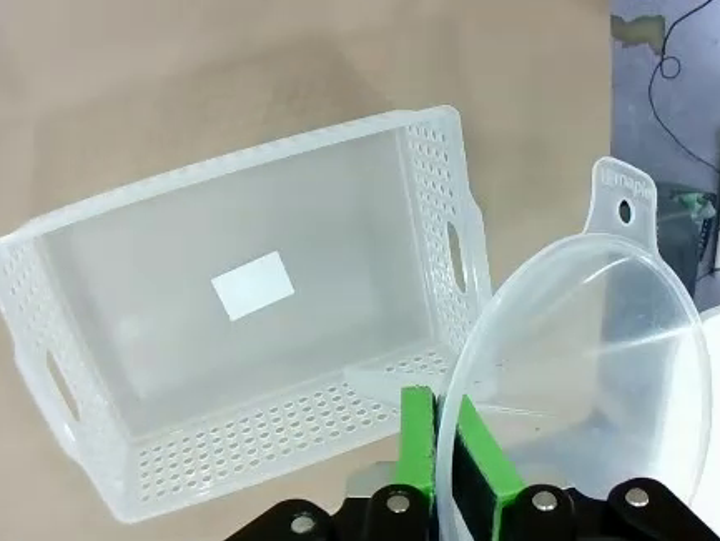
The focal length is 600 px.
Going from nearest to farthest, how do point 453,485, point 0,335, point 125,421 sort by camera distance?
point 453,485, point 0,335, point 125,421

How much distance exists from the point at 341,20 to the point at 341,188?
115 mm

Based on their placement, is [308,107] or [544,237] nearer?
[308,107]

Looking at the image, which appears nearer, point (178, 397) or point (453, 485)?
point (453, 485)

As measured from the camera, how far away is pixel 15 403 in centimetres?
39.8

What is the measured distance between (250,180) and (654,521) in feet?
1.126

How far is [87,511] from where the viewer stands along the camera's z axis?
447 millimetres

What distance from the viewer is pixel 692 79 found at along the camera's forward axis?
1.555m

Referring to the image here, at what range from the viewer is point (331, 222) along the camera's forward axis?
0.425 meters

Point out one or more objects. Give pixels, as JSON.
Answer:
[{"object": "clear funnel", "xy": [582, 362]}]

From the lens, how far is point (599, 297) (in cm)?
18.8

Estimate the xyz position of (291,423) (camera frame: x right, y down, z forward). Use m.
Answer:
(-0.051, 0.112, 0.433)

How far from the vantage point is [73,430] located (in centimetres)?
34.6

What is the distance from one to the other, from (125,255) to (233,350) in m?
0.106

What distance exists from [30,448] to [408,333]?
0.319 meters

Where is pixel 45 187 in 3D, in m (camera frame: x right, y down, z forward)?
(-0.207, -0.054, 0.357)

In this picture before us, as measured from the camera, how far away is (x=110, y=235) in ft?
1.252

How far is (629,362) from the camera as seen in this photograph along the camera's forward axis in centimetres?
19.3
